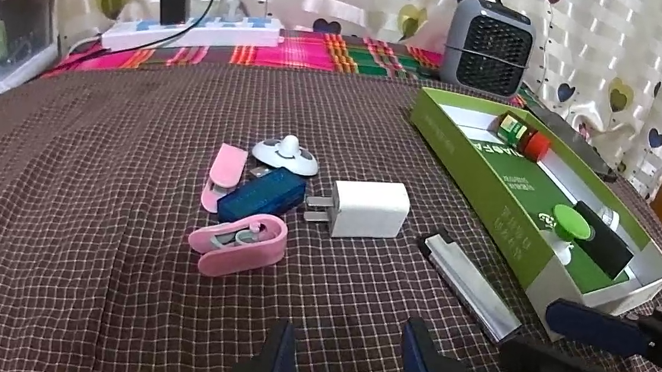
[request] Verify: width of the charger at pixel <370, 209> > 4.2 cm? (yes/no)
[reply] no
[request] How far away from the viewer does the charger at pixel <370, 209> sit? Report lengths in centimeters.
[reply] ~18.9 cm
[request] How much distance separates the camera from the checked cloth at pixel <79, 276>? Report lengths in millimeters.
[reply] ~150 mm
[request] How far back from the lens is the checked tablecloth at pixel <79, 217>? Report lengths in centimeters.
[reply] ~17.7 cm
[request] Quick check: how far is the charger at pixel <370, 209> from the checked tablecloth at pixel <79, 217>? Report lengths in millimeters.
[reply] ~172 mm
